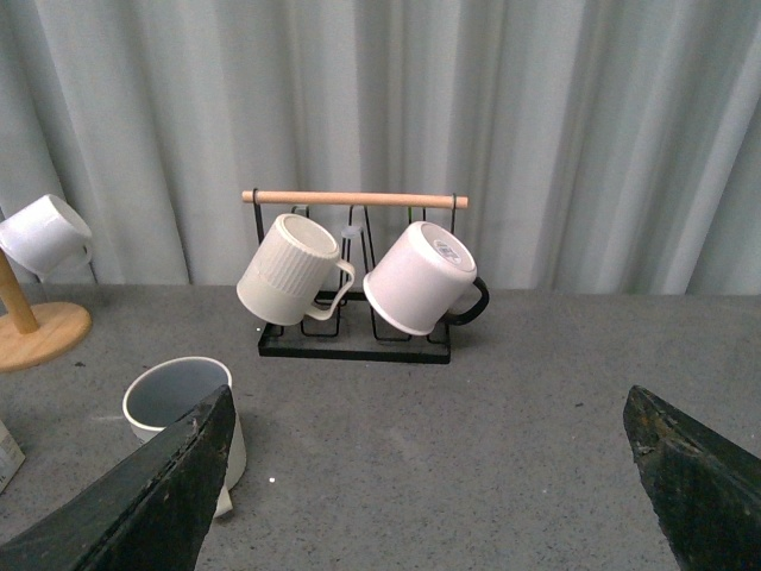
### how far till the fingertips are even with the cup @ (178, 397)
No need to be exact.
Approx. 24 cm

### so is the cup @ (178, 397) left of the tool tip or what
Yes

